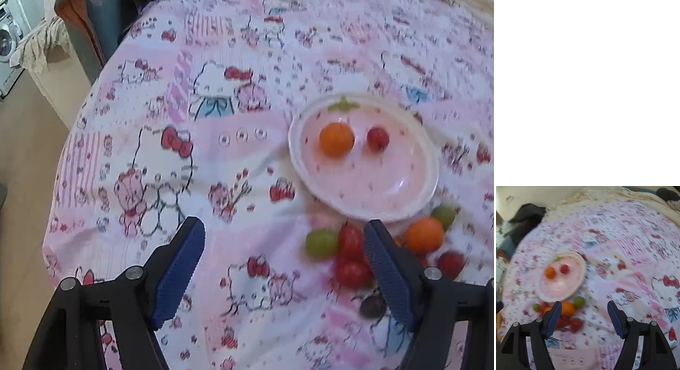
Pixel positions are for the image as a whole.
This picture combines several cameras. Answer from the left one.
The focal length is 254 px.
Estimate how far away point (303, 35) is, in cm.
46.2
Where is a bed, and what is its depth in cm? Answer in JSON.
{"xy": [240, 65], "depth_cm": 38.3}
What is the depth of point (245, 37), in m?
0.437
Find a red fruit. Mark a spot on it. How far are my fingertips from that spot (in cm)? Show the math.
Where the fingertips would meet: pixel (282, 221), depth ≈ 13.1 cm
Red fruit: pixel (378, 137), depth ≈ 30.6 cm
Ahead = object depth − fingertip depth = 30.6 − 13.1 = 17.5 cm
Right of the fingertips ≈ 12.1 cm
Down from the fingertips ≈ -5.7 cm
Total distance = √(ahead² + right² + down²) = √(17.5² + 12.1² + (-5.7)²) = 22.0 cm
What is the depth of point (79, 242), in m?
0.199
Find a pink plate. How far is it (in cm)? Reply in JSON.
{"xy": [363, 163], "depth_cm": 31.1}
